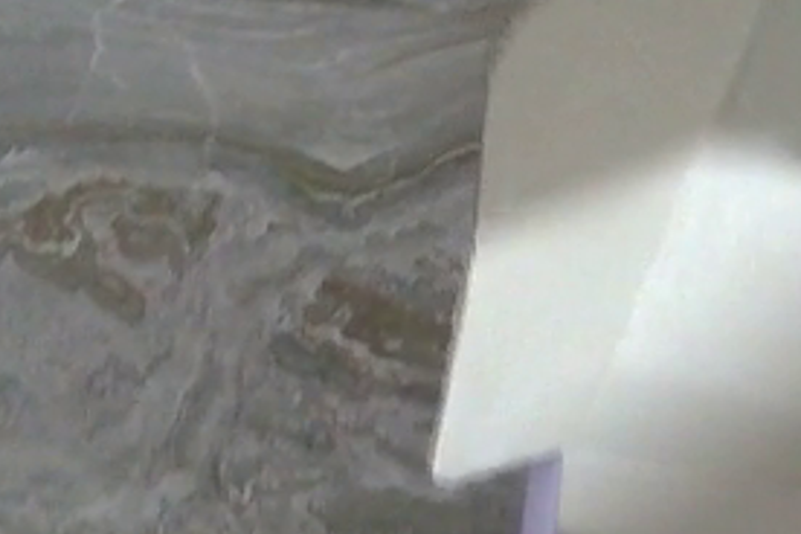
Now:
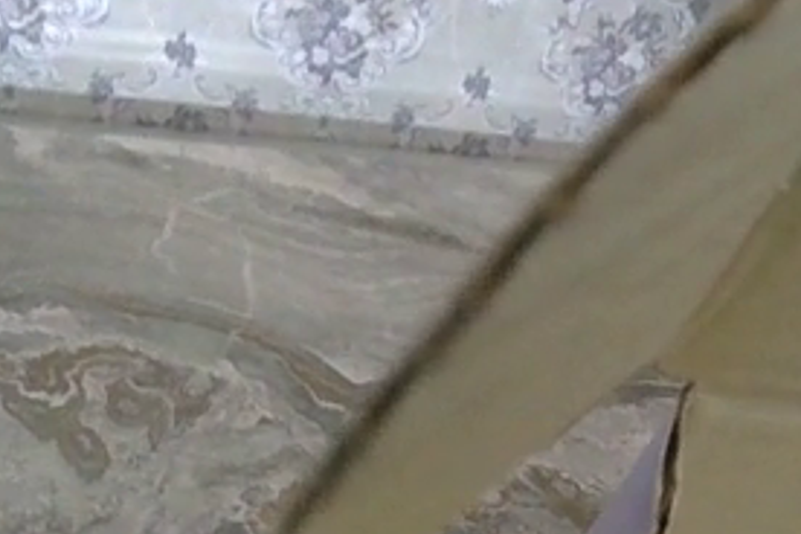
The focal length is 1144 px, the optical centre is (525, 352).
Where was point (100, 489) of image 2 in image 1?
[147, 327]
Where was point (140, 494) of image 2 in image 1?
[187, 324]
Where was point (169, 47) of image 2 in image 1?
out of view
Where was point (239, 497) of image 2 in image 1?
[279, 307]
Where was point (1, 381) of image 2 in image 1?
[5, 240]
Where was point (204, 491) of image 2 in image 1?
[244, 309]
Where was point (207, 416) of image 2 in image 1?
[218, 233]
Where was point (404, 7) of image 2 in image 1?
out of view
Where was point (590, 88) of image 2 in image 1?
out of view
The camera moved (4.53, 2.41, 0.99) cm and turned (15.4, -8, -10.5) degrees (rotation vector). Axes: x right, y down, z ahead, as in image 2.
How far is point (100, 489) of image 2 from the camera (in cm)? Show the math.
Same point in image 1: (147, 327)
Lens distortion: small
Corrected for the turn = (147, 327) rotated by (-15.4, 8, 10.5) degrees = (293, 580)
Disparity in x = 293 - 100 = 193 px
Pixels from centre = 293 - 525 = -232 px
Depth = (focal length * move right - pixels from centre * move ahead) / disparity = (1144 * 4.53 - (-232) * 0.99) / 193 = (5182.32 - (-229.68)) / 193 = 5412 / 193 = 28.0 cm
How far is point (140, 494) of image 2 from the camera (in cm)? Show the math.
Same point in image 1: (187, 324)
Lens distortion: small
Corrected for the turn = (187, 324) rotated by (-15.4, 8, 10.5) degrees = (332, 585)
Disparity in x = 332 - 140 = 192 px
Pixels from centre = 332 - 525 = -193 px
Depth = (focal length * move right - pixels from centre * move ahead) / disparity = (1144 * 4.53 - (-193) * 0.99) / 192 = (5182.32 - (-191.07)) / 192 = 5373.39 / 192 = 28.0 cm
